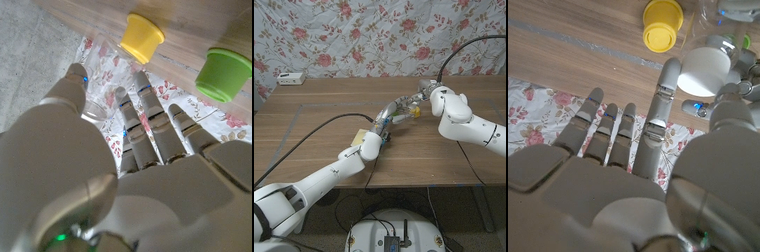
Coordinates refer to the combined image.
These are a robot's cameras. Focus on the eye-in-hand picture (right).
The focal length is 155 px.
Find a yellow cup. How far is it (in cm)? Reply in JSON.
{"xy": [663, 16], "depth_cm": 19.2}
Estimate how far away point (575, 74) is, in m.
0.398
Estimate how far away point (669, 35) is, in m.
0.198
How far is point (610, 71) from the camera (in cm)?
35.2
